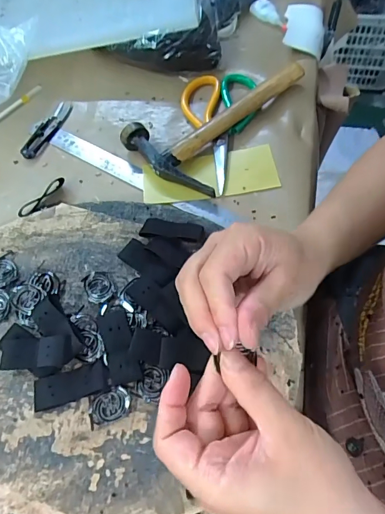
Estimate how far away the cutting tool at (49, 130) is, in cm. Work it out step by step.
Opposite edges: (71, 102), (23, 156)
Physical size across the view: about 9.5 cm
Size in pixels = sqrt((71 - 23)^2 + (156 - 102)^2) = 72 px
Focal length: about 400 px
Depth = focal length * physical size / size in pixels = 400 * 9.5 / 72 = 52.8 cm
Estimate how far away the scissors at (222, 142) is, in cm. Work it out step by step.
Opposite edges: (226, 73), (220, 196)
Physical size across the view: about 15.3 cm
Size in pixels = sqrt((226 - 220)^2 + (196 - 73)^2) = 123 px
Depth = focal length * physical size / size in pixels = 400 * 15.3 / 123 = 49.8 cm
